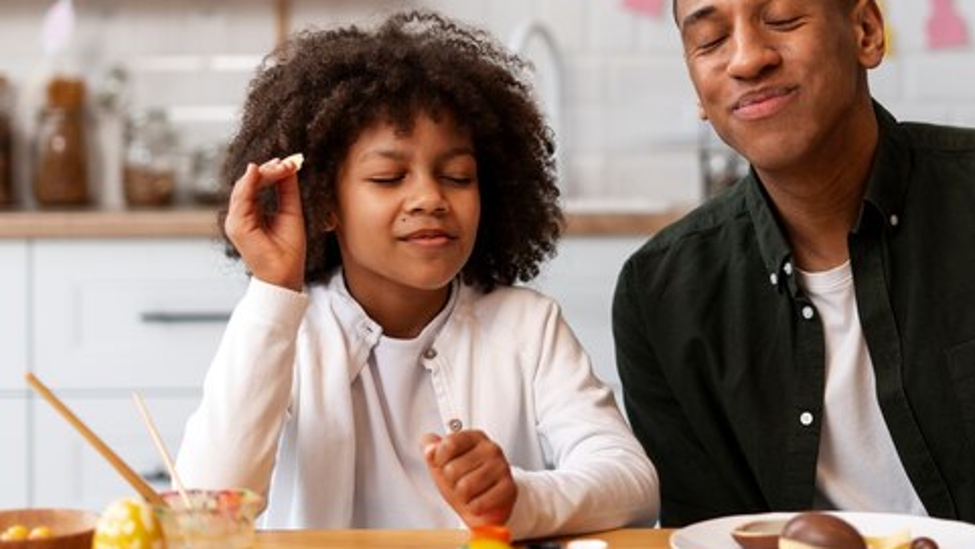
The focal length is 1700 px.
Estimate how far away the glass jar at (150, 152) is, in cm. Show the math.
Opposite edges: (153, 107), (149, 208)
Physical size ≈ 23.4 cm
Size in the image = sqrt((153 - 149)^2 + (208 - 107)^2) = 101 px
Depth = focal length * physical size / size in the image = 1700 * 23.4 / 101 = 393.9 cm
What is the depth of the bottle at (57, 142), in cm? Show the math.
Opposite edges: (55, 75), (62, 208)
Physical size ≈ 31.1 cm
Size in the image = sqrt((62 - 55)^2 + (208 - 75)^2) = 133 px
Depth = focal length * physical size / size in the image = 1700 * 31.1 / 133 = 397.5 cm
